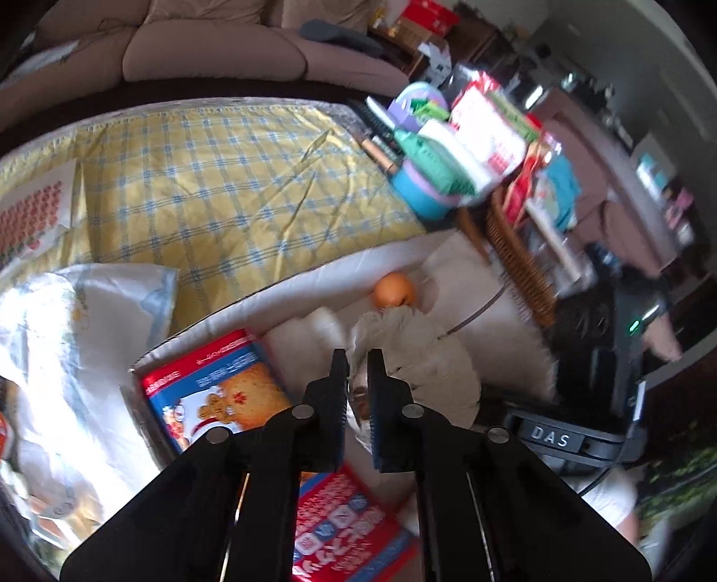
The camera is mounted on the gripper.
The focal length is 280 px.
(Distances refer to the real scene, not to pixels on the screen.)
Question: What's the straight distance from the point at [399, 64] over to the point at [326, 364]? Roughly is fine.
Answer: 60 in

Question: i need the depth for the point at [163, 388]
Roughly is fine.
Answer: 4 in

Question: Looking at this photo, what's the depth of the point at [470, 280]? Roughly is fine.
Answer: 8 in

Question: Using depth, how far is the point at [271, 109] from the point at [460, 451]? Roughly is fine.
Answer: 19 in

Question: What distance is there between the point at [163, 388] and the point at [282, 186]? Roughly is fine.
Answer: 10 in

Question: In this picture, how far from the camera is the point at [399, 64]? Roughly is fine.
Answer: 42 in

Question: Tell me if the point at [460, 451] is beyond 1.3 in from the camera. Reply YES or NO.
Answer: YES

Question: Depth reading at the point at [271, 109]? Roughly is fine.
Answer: 14 in

